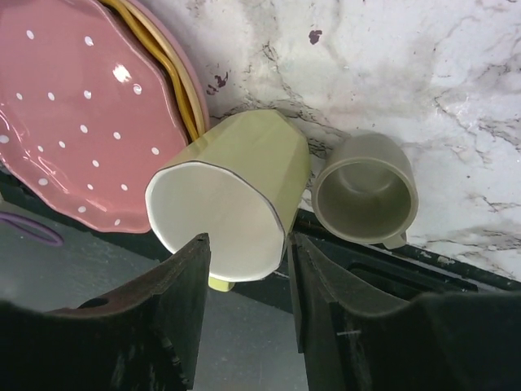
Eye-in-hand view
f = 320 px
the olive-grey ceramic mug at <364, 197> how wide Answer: 6.3 centimeters
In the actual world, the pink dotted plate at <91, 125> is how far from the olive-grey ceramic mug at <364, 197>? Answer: 22.3 centimeters
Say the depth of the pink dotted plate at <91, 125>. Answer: 25.0 centimeters
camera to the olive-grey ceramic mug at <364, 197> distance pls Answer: 25.1 centimeters
